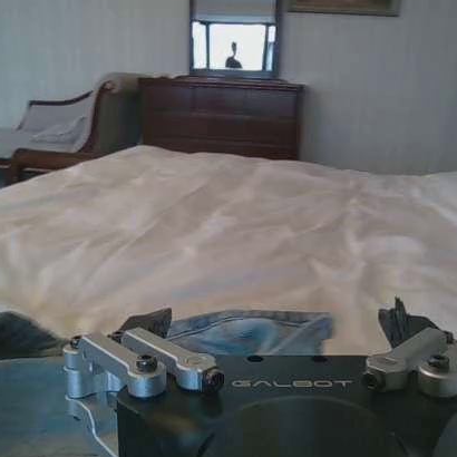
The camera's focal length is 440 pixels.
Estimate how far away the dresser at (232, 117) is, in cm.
314.6
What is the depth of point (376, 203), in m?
1.12
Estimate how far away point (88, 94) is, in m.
3.56
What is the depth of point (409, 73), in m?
3.21
